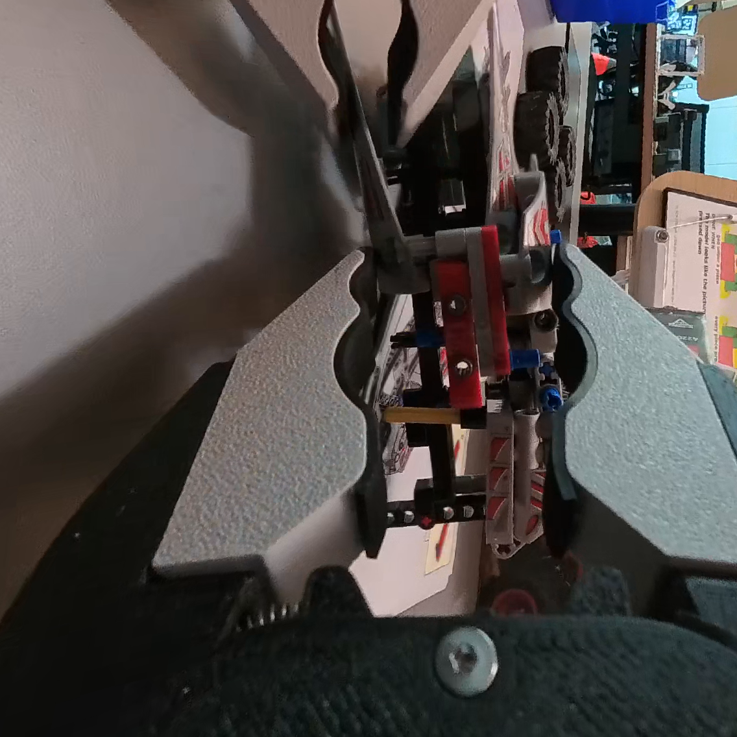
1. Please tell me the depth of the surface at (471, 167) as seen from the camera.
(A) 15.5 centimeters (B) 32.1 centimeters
A
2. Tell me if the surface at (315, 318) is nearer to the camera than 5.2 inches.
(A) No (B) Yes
B
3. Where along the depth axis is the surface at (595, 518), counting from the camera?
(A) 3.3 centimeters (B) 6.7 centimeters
B
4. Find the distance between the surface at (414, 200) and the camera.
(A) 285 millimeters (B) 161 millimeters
B
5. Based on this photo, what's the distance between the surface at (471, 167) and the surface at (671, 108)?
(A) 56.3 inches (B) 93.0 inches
B
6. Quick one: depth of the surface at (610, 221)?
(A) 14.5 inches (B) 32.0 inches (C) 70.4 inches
B
